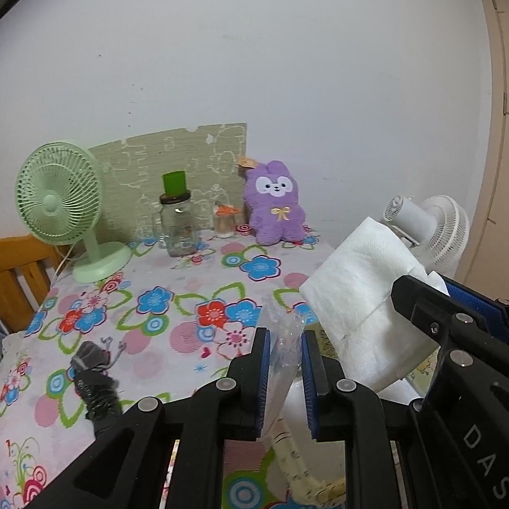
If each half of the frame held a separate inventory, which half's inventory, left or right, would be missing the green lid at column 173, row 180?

right

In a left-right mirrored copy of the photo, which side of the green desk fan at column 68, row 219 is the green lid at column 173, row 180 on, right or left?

left

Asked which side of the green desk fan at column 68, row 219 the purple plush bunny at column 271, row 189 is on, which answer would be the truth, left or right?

right

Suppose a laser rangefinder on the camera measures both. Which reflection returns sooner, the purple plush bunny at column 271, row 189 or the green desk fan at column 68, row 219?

the green desk fan

